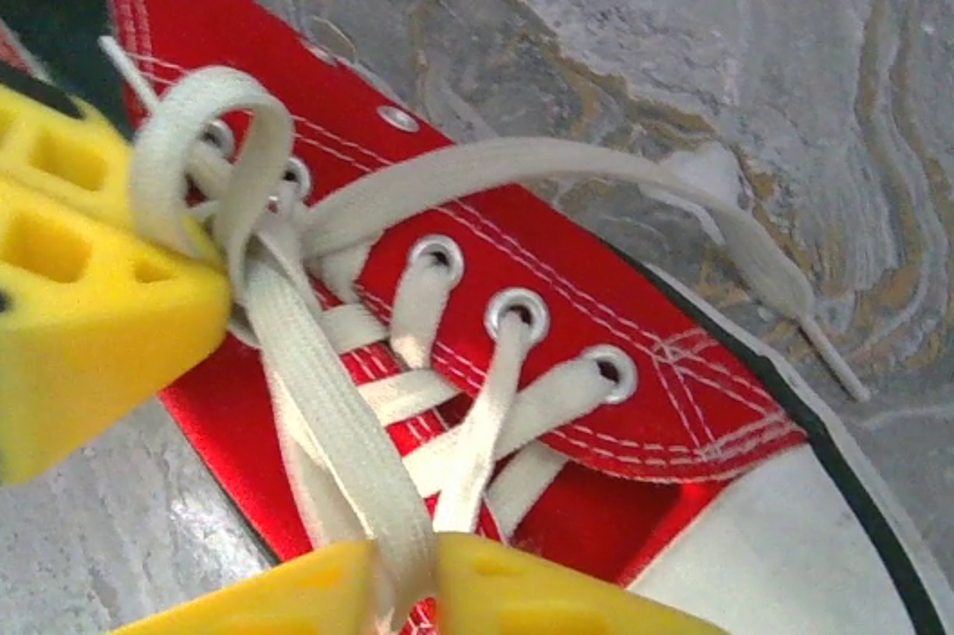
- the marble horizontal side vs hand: Right
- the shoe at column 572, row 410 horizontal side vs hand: Right
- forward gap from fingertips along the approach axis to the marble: 3.6 inches
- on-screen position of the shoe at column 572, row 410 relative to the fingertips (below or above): Above
